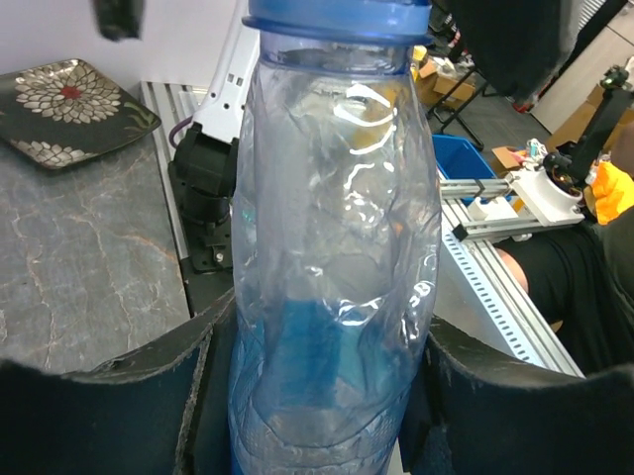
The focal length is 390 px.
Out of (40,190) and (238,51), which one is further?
(40,190)

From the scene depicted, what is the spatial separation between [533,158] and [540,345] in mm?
1995

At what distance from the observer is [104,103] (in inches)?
23.77

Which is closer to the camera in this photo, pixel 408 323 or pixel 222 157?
pixel 408 323

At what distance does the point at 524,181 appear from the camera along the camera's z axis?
0.88 m

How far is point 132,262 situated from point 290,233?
464 mm

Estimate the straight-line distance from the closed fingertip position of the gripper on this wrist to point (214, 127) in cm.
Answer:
33.3

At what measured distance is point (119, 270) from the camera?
1.516ft

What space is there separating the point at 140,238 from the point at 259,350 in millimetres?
478

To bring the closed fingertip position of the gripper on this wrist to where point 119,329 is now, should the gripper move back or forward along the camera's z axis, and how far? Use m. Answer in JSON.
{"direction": "forward", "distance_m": 0.273}

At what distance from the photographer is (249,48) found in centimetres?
40.1

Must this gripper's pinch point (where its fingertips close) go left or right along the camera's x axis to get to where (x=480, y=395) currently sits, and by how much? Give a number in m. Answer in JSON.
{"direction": "right", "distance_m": 0.023}

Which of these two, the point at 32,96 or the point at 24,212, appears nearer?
the point at 24,212

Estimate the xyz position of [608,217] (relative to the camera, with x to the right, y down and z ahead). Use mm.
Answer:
(1445, -109, 1940)

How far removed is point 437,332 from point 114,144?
59.4 cm

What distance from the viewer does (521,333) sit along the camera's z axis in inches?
25.87

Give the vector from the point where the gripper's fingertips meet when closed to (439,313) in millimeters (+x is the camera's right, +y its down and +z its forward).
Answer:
(188, 101, 470)

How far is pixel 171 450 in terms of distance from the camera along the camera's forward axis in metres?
0.06

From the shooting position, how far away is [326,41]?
0.210 ft

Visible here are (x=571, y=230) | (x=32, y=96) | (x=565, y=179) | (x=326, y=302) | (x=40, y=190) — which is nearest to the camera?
(x=326, y=302)

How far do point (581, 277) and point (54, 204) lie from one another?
3.309ft

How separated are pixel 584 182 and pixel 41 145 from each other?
3.310 feet

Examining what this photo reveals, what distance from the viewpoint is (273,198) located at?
2.88 inches

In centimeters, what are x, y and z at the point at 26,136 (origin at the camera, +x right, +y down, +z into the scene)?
(-39.6, -13.7, 51.2)

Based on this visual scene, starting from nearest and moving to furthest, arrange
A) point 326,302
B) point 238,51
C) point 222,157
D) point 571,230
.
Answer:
point 326,302 → point 238,51 → point 222,157 → point 571,230

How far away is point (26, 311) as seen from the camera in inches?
15.66

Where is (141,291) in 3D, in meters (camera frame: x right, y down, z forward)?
(-0.215, 0.062, 0.457)
